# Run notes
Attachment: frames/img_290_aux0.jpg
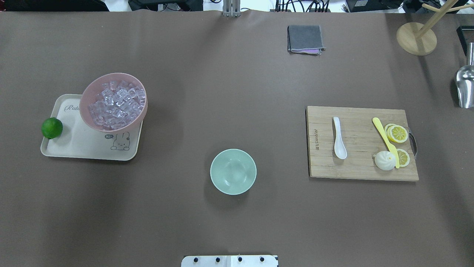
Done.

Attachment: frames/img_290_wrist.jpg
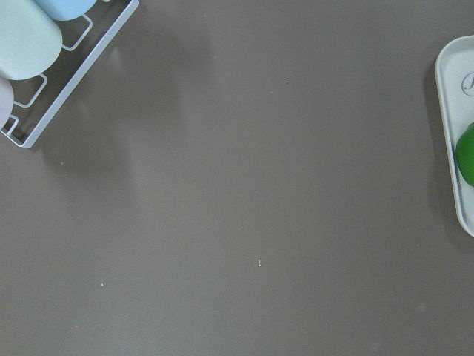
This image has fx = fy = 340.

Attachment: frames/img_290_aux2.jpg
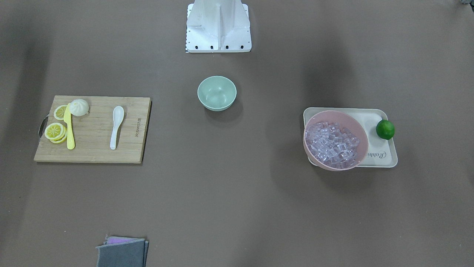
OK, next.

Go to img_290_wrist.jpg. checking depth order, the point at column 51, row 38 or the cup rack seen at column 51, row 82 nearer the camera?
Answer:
The point at column 51, row 38.
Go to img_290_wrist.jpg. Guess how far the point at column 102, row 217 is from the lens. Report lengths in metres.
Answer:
About 0.410 metres.
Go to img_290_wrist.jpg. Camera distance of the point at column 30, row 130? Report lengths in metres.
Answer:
About 0.423 metres.
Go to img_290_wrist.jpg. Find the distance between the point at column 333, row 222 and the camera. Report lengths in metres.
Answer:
About 0.384 metres.
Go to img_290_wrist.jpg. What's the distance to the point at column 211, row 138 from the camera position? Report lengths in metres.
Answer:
About 0.401 metres.
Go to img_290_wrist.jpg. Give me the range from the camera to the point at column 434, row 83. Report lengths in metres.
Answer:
About 0.379 metres.
